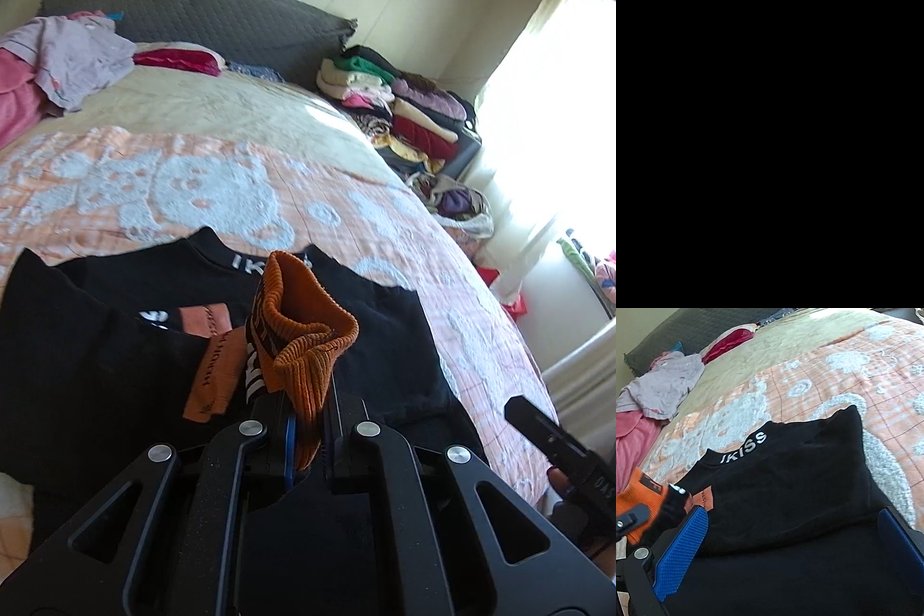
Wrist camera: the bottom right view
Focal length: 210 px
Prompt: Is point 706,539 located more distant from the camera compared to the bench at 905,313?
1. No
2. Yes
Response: 1

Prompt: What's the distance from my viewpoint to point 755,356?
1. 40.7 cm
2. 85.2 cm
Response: 2

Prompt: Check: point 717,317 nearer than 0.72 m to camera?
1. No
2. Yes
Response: 1

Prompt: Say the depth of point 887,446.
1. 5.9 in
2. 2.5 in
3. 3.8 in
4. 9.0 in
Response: 4

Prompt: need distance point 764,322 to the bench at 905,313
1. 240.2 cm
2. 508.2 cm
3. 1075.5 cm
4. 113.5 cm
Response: 4

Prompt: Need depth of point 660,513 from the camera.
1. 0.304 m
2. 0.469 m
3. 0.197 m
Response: 3

